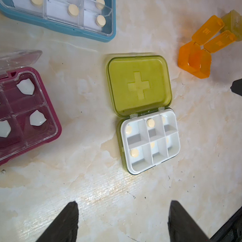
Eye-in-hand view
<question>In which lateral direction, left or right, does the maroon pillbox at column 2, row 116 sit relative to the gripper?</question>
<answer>Looks like left.</answer>
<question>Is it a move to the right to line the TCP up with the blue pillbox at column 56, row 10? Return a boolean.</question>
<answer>false</answer>
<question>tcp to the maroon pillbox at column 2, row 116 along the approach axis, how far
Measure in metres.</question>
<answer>0.063 m in the pointing direction.</answer>
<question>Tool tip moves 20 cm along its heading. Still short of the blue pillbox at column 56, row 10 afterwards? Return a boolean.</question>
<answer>false</answer>
